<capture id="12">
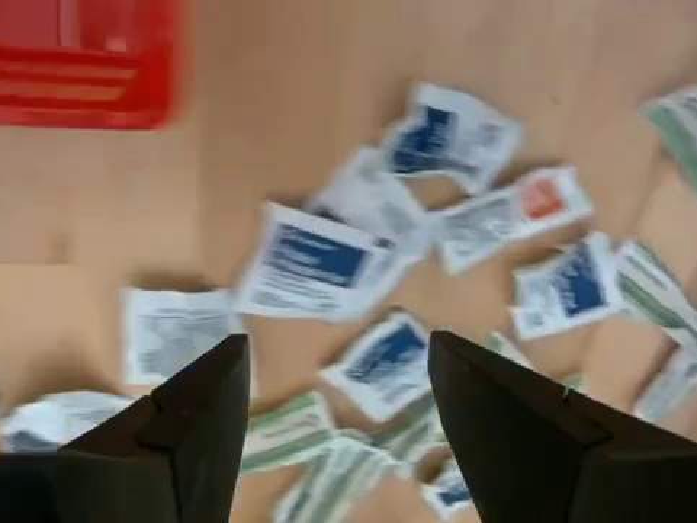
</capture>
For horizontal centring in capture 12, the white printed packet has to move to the left.
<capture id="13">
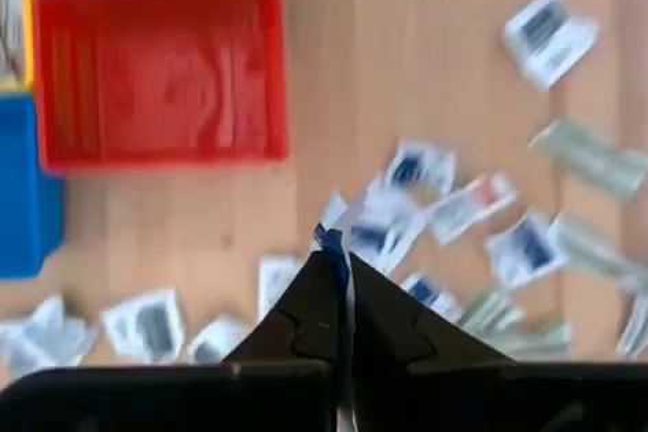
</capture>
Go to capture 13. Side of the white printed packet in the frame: right.
